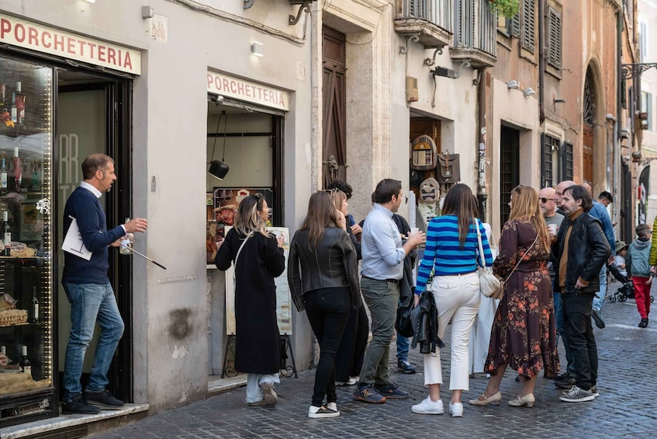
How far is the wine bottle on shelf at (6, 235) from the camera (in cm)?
708.6
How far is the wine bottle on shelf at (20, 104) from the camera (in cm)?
714.1
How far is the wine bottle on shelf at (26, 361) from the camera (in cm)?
719.5
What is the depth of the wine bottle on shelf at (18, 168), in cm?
713.3
